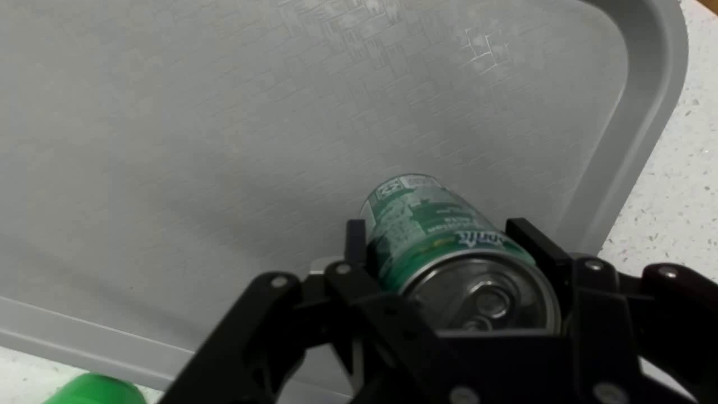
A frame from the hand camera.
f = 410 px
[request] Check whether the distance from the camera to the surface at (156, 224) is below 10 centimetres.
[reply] No
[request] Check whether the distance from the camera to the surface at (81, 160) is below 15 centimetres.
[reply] No
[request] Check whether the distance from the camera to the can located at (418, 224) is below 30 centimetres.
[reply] Yes
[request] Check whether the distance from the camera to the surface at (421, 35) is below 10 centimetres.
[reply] No
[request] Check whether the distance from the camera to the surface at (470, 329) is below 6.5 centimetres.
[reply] No
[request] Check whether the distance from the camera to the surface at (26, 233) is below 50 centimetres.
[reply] Yes
